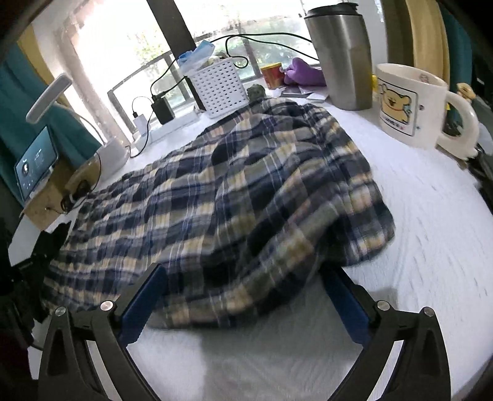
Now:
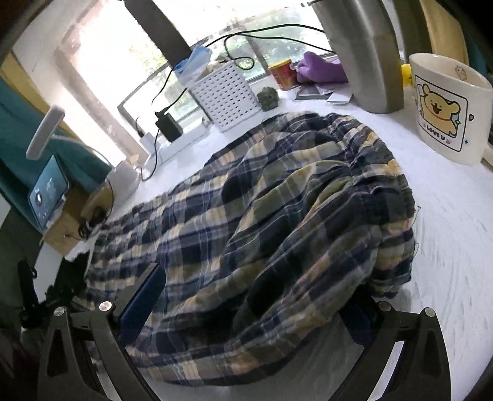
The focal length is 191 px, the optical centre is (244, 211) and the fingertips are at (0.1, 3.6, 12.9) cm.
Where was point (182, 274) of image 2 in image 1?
[168, 219]
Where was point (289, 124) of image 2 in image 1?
[272, 108]
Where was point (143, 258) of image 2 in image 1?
[132, 213]
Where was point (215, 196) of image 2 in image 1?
[206, 160]
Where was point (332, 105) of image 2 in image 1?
[310, 102]
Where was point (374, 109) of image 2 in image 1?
[345, 107]
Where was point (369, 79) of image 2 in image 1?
[343, 83]
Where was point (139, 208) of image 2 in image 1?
[129, 175]
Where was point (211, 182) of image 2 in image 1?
[203, 149]
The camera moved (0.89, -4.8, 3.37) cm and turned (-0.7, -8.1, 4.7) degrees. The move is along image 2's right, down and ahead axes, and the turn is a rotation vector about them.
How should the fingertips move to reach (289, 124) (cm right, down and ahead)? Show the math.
Match in image 1: (272, 108)
Lens distortion: too large to triangulate
Estimated depth ≈ 14.0 cm
Right of the camera ≈ 3.7 cm
Down from the camera ≈ -7.1 cm
From the fingertips = (right, down, depth) - fingertips = (3.7, -7.1, 14.0) - (0.1, 3.6, 12.9) = (3.6, -10.7, 1.1) cm
Would the fingertips close on that exact spot? no
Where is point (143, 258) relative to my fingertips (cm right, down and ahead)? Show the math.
Match in image 1: (132, 213)
Lens distortion: too large to triangulate
Estimated depth ≈ 20.3 cm
Right of the camera ≈ -12.2 cm
Down from the camera ≈ 5.7 cm
From the fingertips = (right, down, depth) - fingertips = (-12.2, 5.7, 20.3) - (0.1, 3.6, 12.9) = (-12.3, 2.1, 7.4) cm
Would the fingertips close on that exact spot? no
